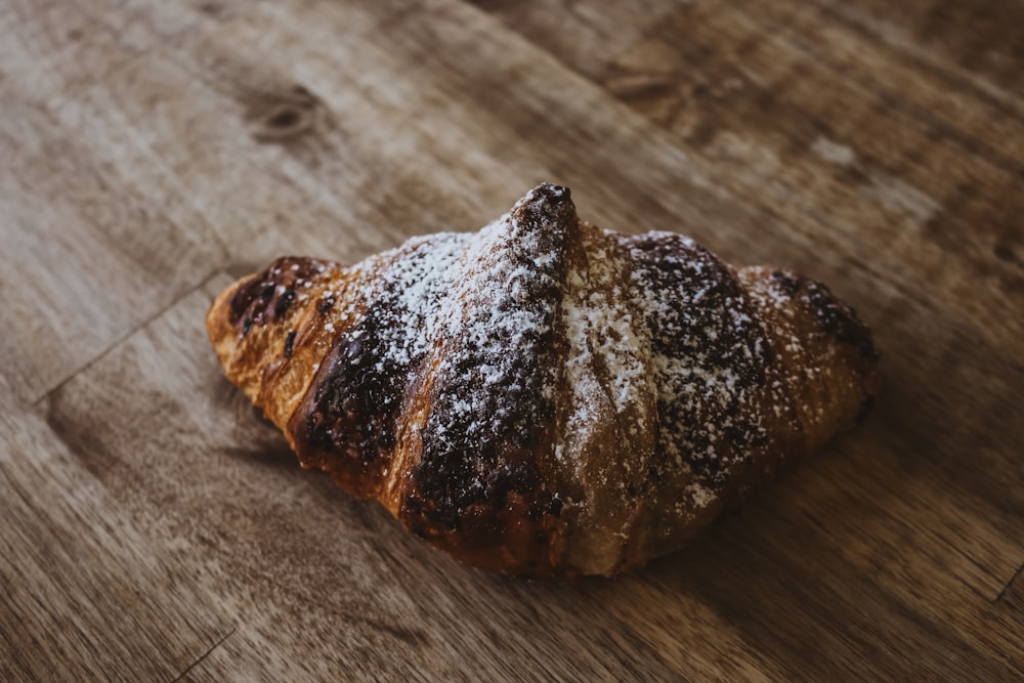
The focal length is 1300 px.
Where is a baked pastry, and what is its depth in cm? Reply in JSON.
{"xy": [545, 384], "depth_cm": 27.5}
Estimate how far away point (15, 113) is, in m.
0.391
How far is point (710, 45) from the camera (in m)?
0.405
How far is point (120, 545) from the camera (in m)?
0.311
